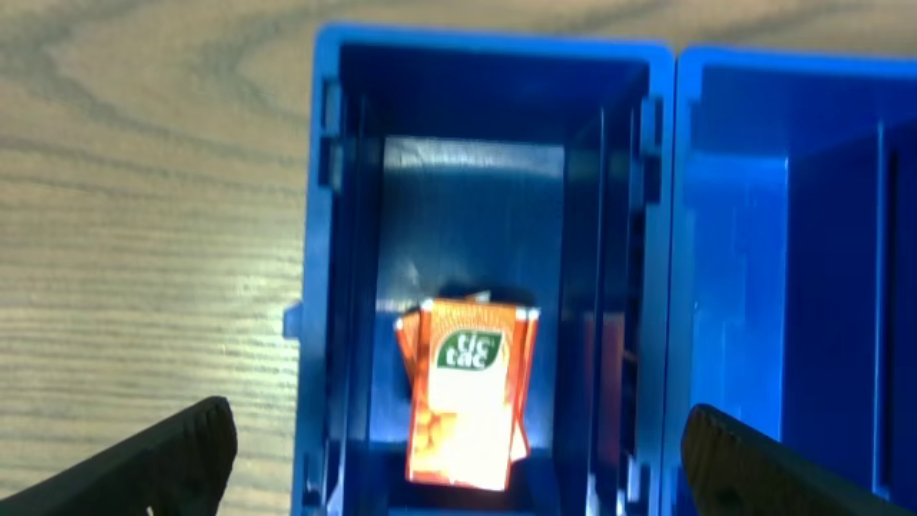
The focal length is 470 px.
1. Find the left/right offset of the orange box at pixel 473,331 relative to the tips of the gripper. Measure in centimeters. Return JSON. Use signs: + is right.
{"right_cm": 0.4}
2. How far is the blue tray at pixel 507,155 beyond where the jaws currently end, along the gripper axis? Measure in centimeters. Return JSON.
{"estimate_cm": 13.4}
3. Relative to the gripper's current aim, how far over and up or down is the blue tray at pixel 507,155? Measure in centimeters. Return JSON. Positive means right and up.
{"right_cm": 1.7, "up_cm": 2.4}
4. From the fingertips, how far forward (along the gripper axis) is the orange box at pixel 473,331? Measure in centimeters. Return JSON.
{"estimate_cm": 5.9}
